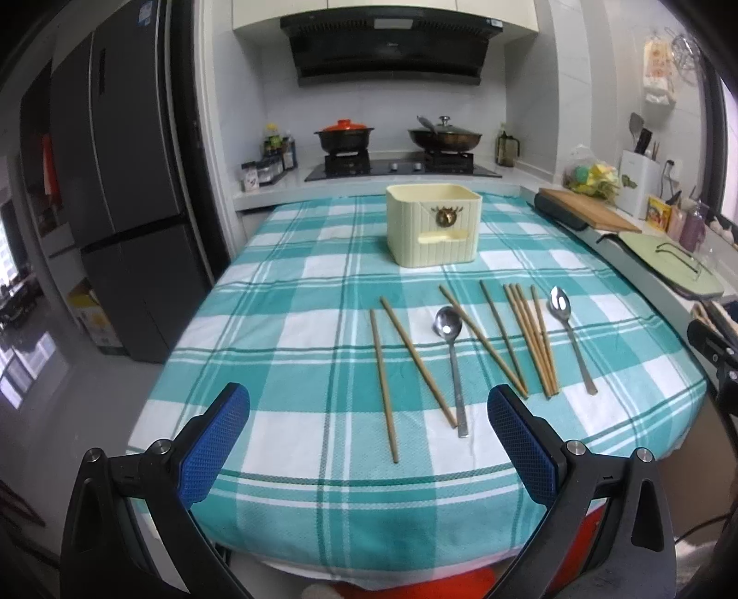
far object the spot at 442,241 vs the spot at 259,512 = the spot at 442,241
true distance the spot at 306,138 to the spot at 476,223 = 112.8 cm
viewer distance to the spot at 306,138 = 121.3 cm
